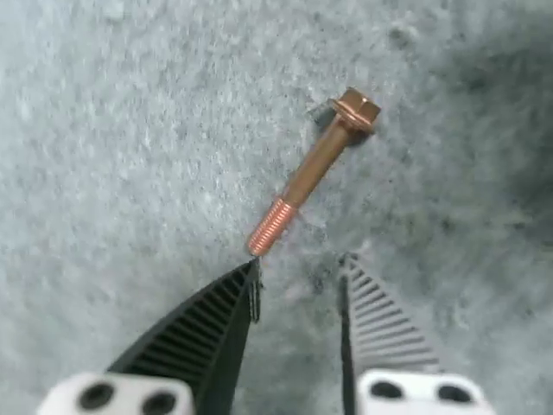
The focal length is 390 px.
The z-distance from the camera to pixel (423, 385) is 0.076m.
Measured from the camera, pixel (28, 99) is 0.218m away.
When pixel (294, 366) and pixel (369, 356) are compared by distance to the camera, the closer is pixel (369, 356).
